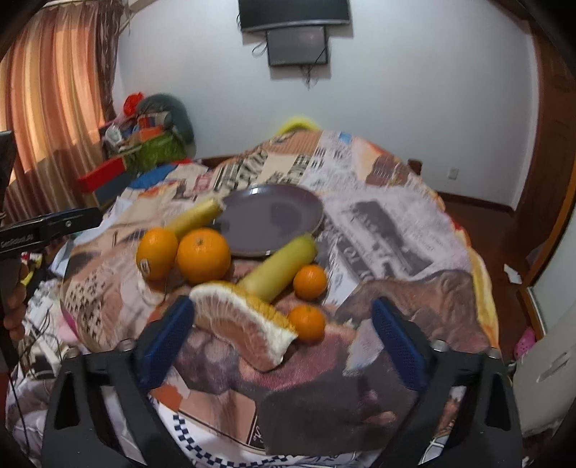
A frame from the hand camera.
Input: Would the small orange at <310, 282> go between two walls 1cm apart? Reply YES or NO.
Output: NO.
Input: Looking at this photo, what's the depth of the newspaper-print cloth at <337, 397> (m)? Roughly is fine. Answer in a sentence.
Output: Relative to the camera, the newspaper-print cloth at <337, 397> sits at a depth of 0.14m.
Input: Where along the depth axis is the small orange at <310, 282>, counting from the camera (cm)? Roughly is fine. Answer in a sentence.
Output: From where the picture was taken, the small orange at <310, 282> is about 22cm away.
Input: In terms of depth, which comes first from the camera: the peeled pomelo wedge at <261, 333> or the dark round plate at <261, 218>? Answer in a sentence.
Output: Comparing the peeled pomelo wedge at <261, 333> with the dark round plate at <261, 218>, the nearer to the camera is the peeled pomelo wedge.
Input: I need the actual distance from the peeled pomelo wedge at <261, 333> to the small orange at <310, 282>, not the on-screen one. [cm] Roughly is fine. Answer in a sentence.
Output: The 3D distance between the peeled pomelo wedge at <261, 333> and the small orange at <310, 282> comes to 8cm.
